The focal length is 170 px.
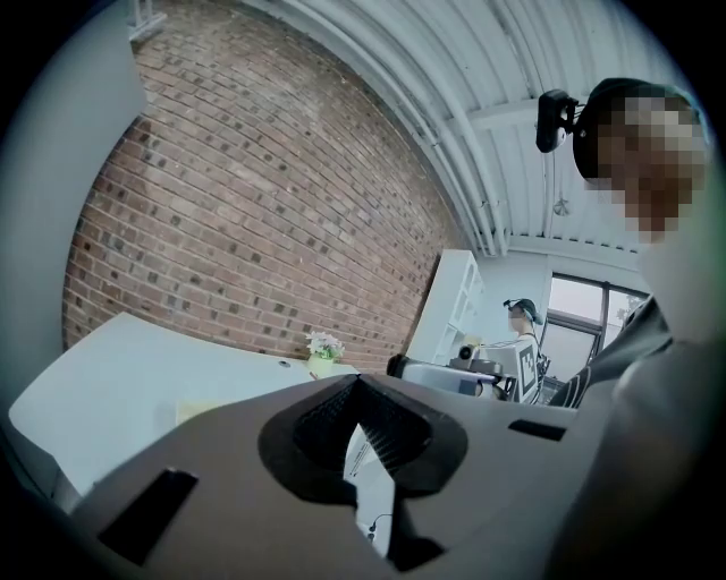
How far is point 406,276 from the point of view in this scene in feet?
4.29

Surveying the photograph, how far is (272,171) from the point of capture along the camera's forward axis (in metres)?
0.61

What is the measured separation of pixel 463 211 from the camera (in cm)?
173.7

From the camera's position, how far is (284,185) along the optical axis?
2.165ft

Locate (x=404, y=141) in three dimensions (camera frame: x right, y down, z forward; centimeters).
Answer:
(32.9, -115.1, 106.4)

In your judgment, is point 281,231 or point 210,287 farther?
point 281,231

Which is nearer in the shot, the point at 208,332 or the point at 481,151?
the point at 208,332

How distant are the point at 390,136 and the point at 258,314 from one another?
4.619ft

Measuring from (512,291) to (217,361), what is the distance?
293.1 cm

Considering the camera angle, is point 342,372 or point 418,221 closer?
point 342,372

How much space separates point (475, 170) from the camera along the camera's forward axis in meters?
1.25

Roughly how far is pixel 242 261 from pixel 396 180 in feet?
3.56

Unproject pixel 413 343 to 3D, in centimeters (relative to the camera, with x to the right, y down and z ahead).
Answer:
(43.7, 46.8, 138.1)

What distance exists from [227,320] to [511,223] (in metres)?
3.14

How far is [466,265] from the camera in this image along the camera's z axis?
1302mm

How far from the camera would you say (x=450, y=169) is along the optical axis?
4.092ft

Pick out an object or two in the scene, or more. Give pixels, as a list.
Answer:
- thin dark cable (372, 527)

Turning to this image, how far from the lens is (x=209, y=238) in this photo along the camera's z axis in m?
0.52
